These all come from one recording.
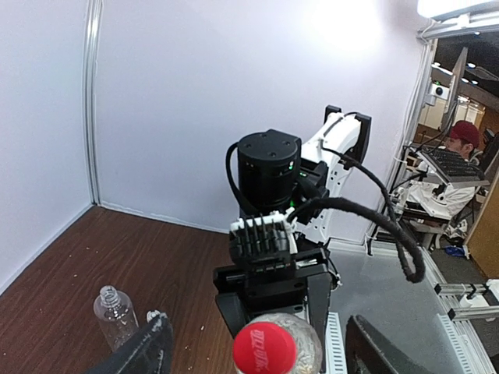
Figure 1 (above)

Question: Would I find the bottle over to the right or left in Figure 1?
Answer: Left.

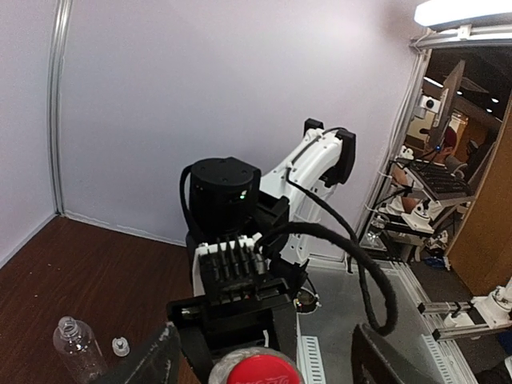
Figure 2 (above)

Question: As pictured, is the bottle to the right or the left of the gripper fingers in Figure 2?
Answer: Left.

